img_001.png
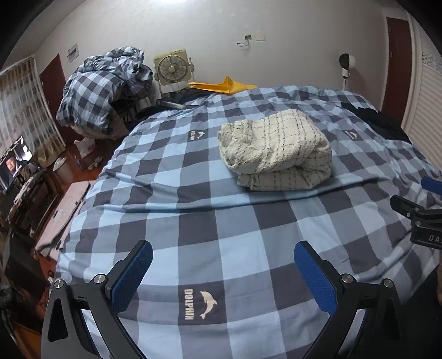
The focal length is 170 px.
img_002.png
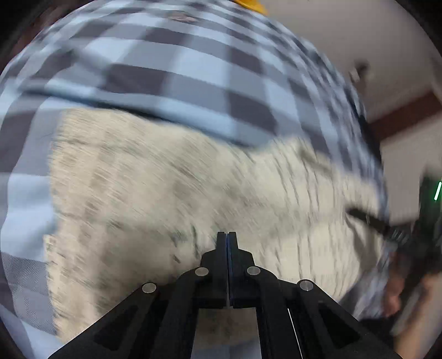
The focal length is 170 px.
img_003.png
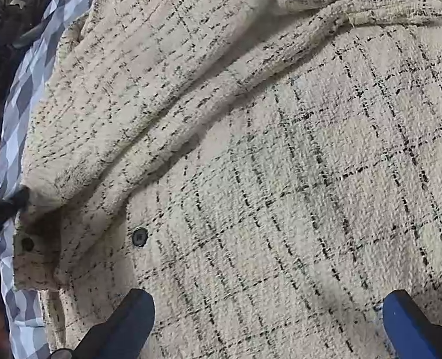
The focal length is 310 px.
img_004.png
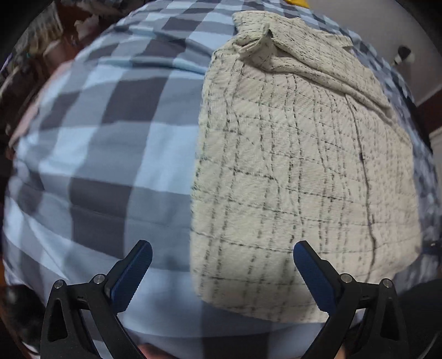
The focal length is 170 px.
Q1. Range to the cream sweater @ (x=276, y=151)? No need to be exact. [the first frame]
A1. About 31 cm.

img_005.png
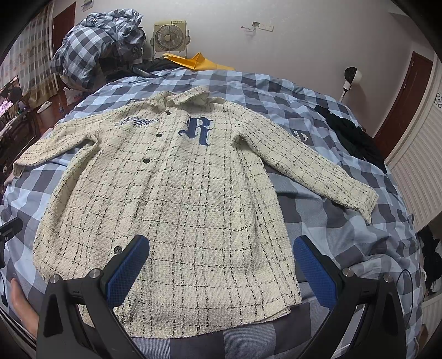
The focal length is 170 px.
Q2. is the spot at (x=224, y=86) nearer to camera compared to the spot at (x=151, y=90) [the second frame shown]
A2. No.

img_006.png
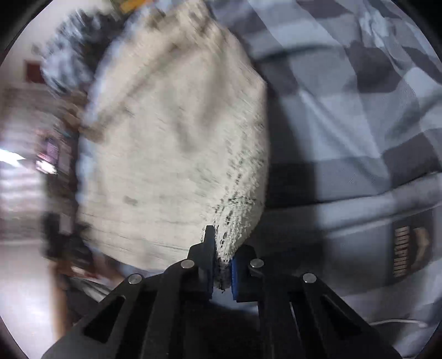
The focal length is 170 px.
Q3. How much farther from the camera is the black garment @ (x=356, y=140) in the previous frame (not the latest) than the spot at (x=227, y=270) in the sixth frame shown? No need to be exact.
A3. 47 cm.

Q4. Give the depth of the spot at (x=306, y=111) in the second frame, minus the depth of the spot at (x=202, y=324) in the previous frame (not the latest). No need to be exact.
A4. 11 cm.

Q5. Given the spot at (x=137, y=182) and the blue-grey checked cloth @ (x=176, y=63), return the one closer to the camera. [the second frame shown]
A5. The spot at (x=137, y=182).

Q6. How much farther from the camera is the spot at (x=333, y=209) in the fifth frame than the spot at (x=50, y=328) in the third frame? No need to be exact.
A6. 6 cm.

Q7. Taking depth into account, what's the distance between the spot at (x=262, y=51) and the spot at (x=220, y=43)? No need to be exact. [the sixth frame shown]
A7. About 5 cm.

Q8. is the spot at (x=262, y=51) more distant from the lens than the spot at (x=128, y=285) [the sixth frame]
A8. Yes.

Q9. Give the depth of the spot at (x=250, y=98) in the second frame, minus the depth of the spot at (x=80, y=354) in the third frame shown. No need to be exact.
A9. 14 cm.

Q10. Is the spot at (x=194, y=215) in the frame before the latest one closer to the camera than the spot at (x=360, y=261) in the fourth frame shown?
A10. No.

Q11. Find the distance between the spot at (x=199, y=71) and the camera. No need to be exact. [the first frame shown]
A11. About 166 cm.

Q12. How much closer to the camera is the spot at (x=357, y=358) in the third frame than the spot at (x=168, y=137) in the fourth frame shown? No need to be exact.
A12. 5 cm.

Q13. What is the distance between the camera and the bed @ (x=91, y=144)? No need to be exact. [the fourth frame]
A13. About 15 cm.

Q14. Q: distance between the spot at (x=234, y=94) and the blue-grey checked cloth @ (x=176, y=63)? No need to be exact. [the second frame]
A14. About 9 cm.

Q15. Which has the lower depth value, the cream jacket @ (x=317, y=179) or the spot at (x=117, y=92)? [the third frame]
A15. The cream jacket @ (x=317, y=179).

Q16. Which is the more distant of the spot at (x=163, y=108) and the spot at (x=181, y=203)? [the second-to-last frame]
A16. The spot at (x=163, y=108).

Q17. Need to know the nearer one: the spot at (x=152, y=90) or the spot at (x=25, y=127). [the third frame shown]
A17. The spot at (x=152, y=90).

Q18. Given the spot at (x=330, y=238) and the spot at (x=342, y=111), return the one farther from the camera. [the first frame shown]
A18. The spot at (x=342, y=111).

